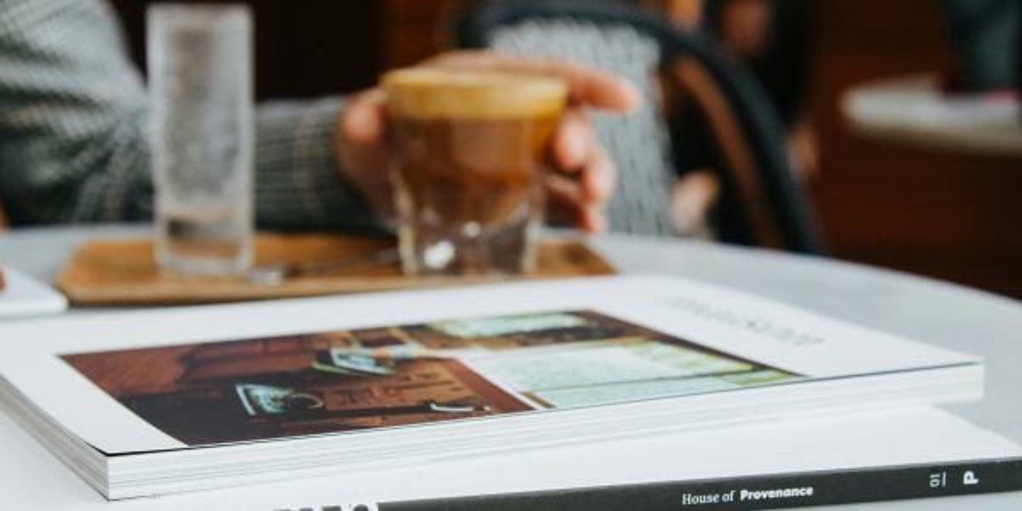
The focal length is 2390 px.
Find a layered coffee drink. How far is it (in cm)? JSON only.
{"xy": [470, 167], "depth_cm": 108.7}
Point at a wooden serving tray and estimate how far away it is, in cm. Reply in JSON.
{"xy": [166, 290], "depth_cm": 103.2}
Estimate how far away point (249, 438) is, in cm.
75.1
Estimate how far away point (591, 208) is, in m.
1.201
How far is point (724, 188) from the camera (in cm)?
161.3
